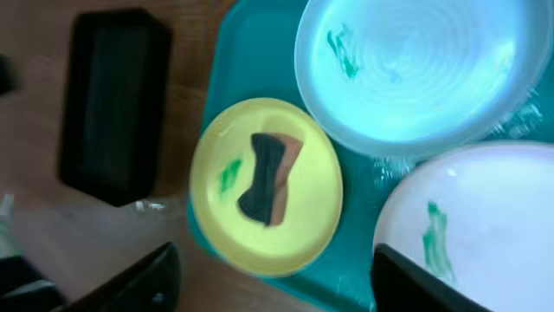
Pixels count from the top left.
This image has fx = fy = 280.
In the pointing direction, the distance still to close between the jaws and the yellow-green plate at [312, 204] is 17 centimetres.
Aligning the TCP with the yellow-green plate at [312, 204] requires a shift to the right.
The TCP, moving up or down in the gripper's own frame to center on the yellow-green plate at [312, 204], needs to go 10 centimetres down.
